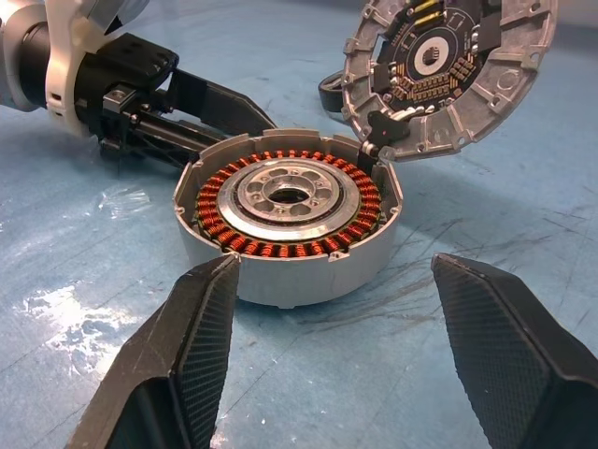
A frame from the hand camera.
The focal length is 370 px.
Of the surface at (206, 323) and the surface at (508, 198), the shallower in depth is the surface at (206, 323).
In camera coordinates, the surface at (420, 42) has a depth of 16 cm.
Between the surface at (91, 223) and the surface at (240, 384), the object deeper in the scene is the surface at (91, 223).
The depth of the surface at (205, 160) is 17 cm.
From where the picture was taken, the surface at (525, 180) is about 22 cm away.
